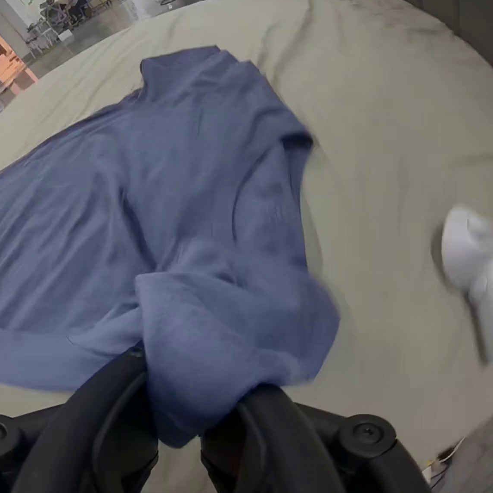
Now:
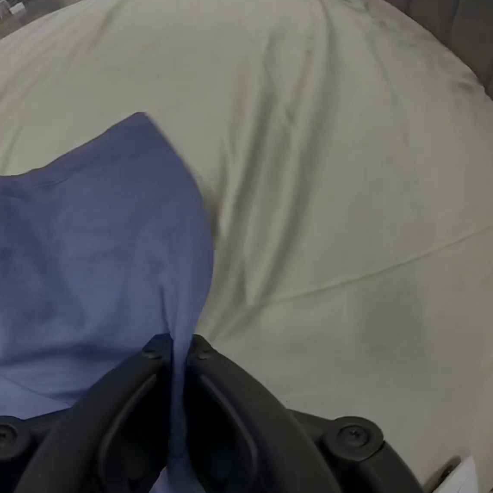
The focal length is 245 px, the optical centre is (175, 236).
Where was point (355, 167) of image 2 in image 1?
[325, 74]
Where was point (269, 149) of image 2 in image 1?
[270, 74]
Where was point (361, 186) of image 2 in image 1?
[328, 81]
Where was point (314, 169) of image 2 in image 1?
[297, 78]
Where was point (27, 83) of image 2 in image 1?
[116, 71]
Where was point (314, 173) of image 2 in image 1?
[297, 79]
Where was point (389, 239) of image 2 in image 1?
[351, 100]
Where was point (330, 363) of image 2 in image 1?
[318, 149]
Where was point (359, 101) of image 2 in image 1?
[333, 47]
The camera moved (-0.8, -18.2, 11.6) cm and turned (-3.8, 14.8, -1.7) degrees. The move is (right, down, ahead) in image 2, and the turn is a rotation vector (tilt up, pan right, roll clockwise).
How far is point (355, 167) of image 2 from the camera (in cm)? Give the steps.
Match in image 1: (325, 74)
Lens distortion: too large to triangulate
Depth ≈ 17.2 cm
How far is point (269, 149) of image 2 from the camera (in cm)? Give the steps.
Match in image 1: (270, 74)
Lens distortion: too large to triangulate
Depth ≈ 18.6 cm
